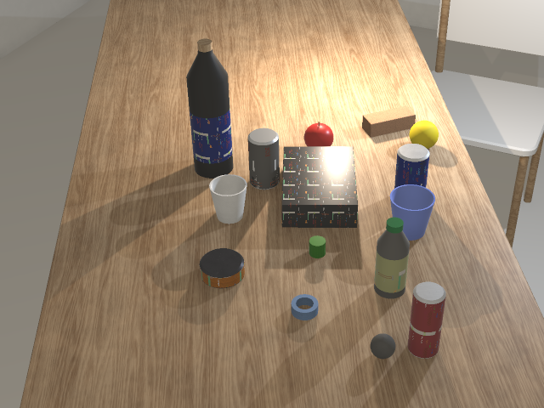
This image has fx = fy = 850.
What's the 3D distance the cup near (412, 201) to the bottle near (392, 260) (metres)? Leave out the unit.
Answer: 0.25
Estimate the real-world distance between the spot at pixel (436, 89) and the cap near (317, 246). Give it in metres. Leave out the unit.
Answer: 0.75
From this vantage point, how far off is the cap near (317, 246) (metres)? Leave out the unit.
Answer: 1.66
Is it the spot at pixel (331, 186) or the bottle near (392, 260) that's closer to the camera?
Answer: bottle near (392, 260)
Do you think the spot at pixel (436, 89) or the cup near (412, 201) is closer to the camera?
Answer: cup near (412, 201)
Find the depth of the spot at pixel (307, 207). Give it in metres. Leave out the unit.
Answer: 1.72
